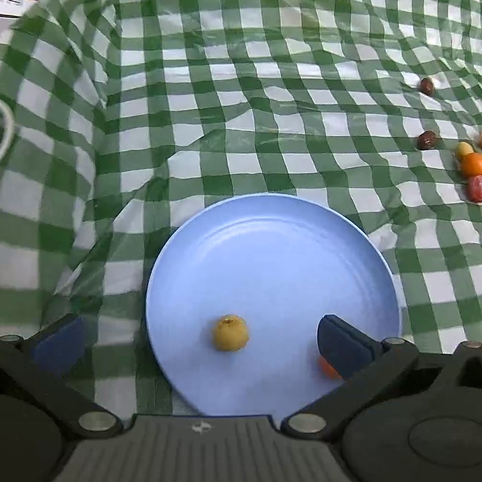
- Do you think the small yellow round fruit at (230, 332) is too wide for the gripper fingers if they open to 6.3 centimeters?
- No
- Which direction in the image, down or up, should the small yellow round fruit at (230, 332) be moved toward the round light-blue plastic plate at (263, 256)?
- Up
